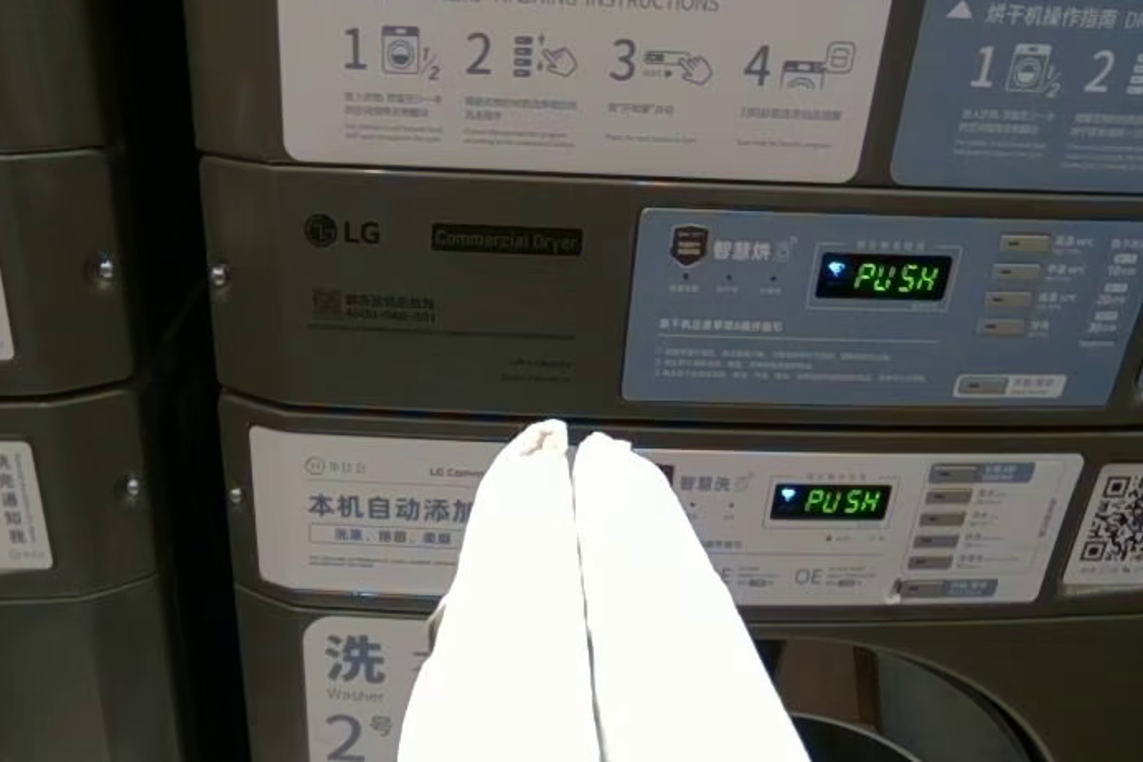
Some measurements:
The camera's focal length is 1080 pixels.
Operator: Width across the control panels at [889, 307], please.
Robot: approximately 4 inches
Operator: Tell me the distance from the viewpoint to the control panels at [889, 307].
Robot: approximately 23 inches
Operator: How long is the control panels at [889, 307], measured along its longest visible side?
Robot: approximately 11 inches
